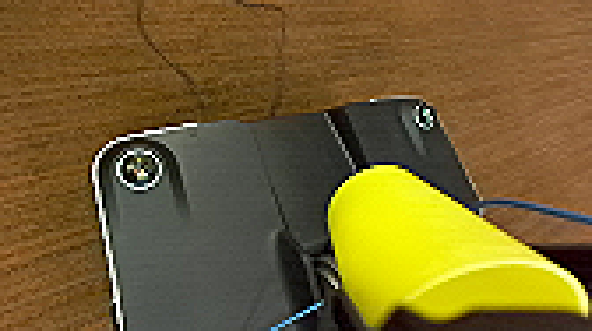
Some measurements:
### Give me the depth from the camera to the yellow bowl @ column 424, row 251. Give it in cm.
around 12.1 cm

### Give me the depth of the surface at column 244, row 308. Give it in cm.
around 41.5 cm

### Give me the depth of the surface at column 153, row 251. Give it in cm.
around 40.9 cm

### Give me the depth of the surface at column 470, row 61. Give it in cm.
around 120.4 cm

